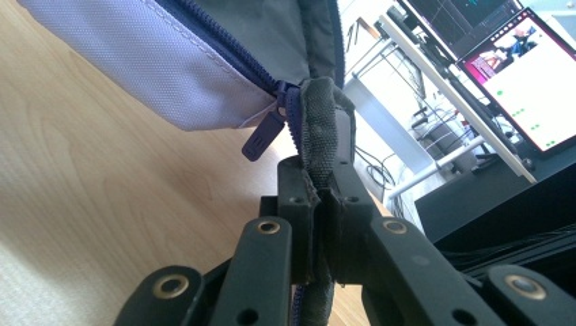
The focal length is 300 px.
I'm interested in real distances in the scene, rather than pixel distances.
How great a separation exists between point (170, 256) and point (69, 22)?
0.14 metres

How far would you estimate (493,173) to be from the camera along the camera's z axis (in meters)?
1.56

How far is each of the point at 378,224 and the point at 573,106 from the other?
1.87m

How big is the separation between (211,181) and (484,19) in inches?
73.01

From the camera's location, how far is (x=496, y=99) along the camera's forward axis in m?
1.55

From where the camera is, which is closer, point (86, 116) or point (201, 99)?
point (201, 99)

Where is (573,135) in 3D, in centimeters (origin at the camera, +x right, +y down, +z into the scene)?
(133.9, -12.8, 137.2)

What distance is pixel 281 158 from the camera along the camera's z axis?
327mm

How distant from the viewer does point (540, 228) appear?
1.32 m

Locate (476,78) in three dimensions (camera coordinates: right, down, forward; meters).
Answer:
(1.025, -0.459, 1.593)

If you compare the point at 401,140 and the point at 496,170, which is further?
the point at 401,140

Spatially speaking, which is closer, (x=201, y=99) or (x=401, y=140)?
(x=201, y=99)

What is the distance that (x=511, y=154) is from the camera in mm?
1275

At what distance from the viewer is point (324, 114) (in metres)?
0.09

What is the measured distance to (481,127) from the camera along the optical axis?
128.5cm

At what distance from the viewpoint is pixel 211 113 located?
0.10 m

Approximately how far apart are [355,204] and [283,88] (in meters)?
0.05
